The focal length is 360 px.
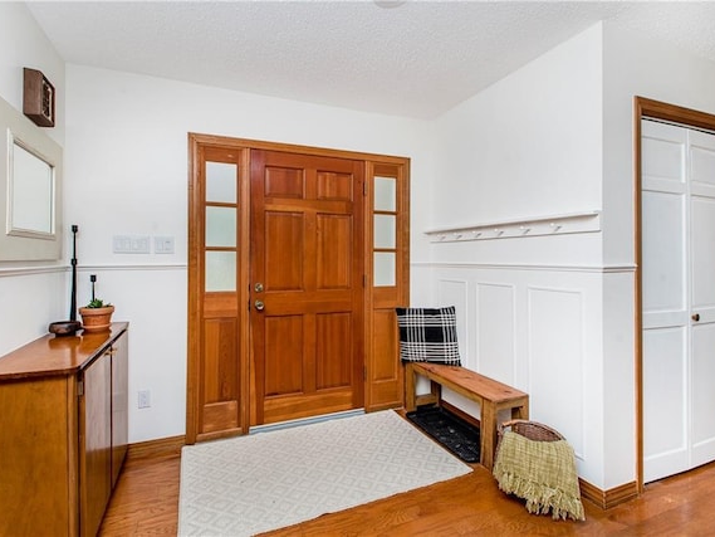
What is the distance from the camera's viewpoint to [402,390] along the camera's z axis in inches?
121

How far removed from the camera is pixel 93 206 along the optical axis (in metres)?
2.22

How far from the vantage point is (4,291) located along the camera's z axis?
1.47 meters

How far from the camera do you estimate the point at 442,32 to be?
6.36 feet

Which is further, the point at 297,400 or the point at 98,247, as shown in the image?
the point at 297,400

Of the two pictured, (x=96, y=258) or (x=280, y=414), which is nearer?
(x=96, y=258)

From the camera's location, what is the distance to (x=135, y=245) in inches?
90.8

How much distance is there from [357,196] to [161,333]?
5.69 feet

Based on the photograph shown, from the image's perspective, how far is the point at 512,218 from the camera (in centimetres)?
237

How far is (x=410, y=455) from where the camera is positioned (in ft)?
7.60

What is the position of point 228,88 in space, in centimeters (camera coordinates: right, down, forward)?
(-91, -126, 253)

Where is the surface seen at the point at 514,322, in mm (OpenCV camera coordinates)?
(1008, 348, 2373)

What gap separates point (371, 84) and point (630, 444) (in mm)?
2615

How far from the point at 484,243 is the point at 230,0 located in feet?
6.80

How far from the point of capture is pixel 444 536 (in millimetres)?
1642

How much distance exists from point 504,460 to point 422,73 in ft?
7.65

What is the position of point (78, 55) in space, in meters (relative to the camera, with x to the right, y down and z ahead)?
(-1.65, -1.25, 2.10)

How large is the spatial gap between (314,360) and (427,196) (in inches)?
66.6

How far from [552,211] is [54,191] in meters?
2.81

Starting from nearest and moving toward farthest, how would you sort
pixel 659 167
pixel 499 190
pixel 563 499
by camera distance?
pixel 563 499 → pixel 659 167 → pixel 499 190

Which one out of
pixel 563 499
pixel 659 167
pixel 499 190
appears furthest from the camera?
pixel 499 190

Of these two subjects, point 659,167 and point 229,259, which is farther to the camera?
point 229,259

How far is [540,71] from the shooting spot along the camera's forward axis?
2186 millimetres
